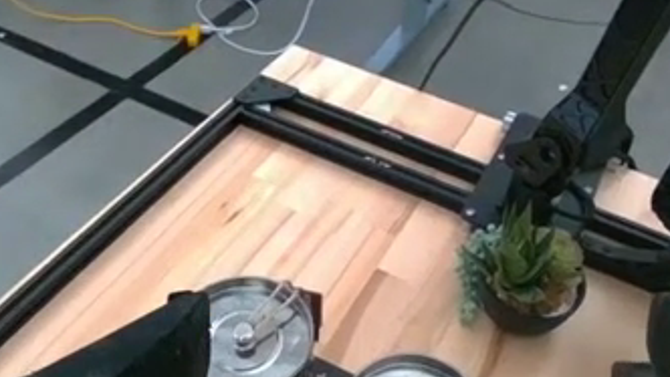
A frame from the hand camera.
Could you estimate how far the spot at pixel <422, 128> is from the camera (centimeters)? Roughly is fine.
Roughly 83 cm from the viewpoint.
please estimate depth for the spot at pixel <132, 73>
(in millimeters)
It's about 2374 mm away.
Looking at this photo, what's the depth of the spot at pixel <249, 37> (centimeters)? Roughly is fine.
I'd estimate 260 cm.
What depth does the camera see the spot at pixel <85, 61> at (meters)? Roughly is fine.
It's about 2.41 m away.
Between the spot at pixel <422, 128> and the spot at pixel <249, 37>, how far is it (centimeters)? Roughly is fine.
I'd say 189 cm.
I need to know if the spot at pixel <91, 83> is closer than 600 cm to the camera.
Yes.
